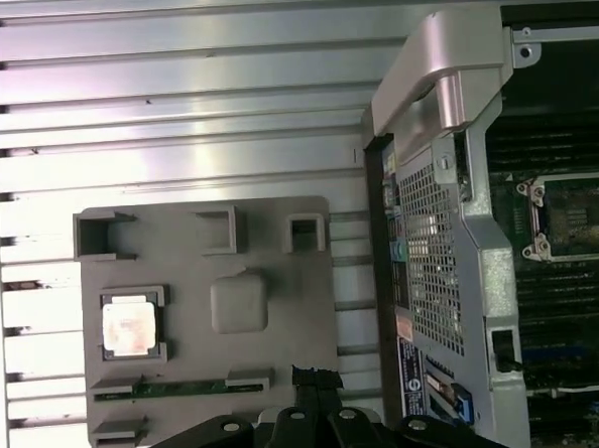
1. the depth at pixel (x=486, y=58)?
198mm.
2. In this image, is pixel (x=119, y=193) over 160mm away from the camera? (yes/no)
Yes.
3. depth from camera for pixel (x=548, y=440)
335mm.
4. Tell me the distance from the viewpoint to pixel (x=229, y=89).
362mm.
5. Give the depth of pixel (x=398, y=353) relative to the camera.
336mm.
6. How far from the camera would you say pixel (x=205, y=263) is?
344mm.
